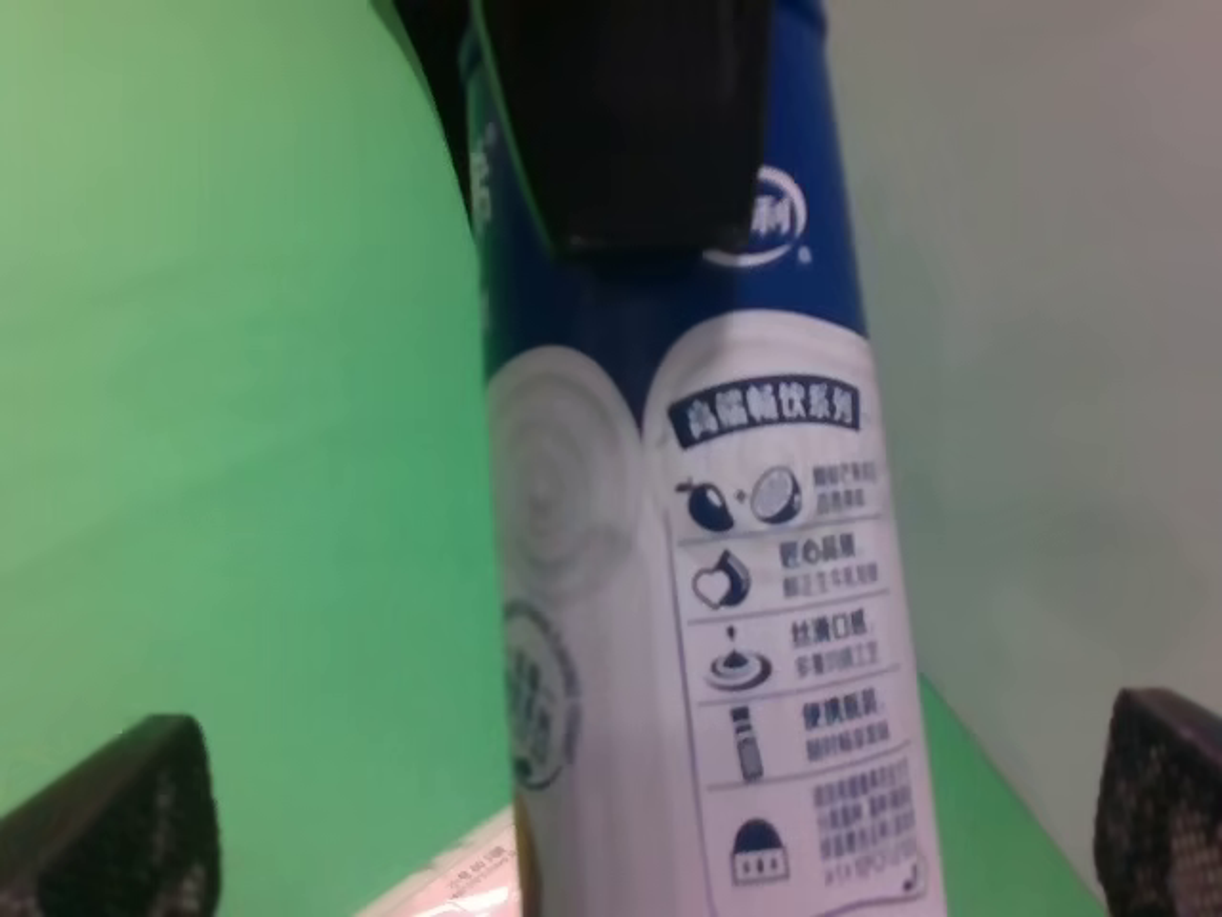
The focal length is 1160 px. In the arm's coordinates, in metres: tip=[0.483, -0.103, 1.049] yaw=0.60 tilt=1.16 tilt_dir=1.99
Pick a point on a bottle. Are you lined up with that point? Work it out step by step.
Bottle: pixel (669, 575)
Spot straight below the gripper: (619, 771)
Gap right in the image: about 0.000 m
Gap up in the image: about 0.017 m
Image right, in the arm's axes = (cos(yaw), sin(yaw)) = (cos(0.60), sin(0.60)) = (0.825, 0.565)
Image up, in the arm's axes = (-sin(yaw), cos(yaw)) = (-0.565, 0.825)
Move = gap right * image right + gap up * image up = 0.000 * (0.825, 0.565) + 0.017 * (-0.565, 0.825) = (-0.010, 0.014) m
Goal = tip + move = (0.483, -0.103) + (-0.010, 0.014) = (0.473, -0.089) m
Distance to move = sqrt((-0.010)^2 + 0.014^2) = 0.017 m
Lined up (within 0.02 m)? 0.017 < 0.02, so yes
